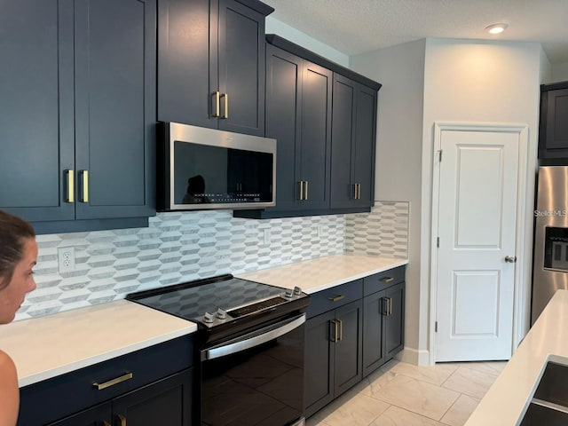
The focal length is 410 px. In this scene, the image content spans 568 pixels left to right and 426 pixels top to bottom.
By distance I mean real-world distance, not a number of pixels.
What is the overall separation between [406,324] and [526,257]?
115 centimetres

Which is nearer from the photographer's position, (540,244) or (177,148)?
(177,148)

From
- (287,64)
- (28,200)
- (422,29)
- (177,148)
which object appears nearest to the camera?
(28,200)

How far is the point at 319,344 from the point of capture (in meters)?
2.56

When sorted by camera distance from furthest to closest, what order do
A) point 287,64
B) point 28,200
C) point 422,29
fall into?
1. point 422,29
2. point 287,64
3. point 28,200

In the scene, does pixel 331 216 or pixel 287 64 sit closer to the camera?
pixel 287 64

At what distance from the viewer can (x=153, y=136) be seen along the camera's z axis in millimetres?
1878

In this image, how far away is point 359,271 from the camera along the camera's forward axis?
2998 millimetres

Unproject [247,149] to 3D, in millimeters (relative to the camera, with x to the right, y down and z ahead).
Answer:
(-203, -350, 2242)

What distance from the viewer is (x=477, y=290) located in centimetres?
345

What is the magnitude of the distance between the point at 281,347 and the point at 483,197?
2.25m

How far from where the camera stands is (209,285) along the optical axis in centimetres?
245

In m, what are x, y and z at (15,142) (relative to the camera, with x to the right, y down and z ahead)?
(-0.95, -0.25, 1.44)

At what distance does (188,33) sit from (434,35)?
87.3 inches

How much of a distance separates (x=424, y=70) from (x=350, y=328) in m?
2.19

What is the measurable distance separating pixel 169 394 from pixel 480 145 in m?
3.01

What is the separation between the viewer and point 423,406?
283cm

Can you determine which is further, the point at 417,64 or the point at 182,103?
the point at 417,64

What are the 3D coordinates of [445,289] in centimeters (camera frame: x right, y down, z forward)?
(138, 65, 346)

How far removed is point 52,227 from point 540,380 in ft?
6.23

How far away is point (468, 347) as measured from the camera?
3.48m

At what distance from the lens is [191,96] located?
6.57ft

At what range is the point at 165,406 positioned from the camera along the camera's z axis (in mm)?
1652
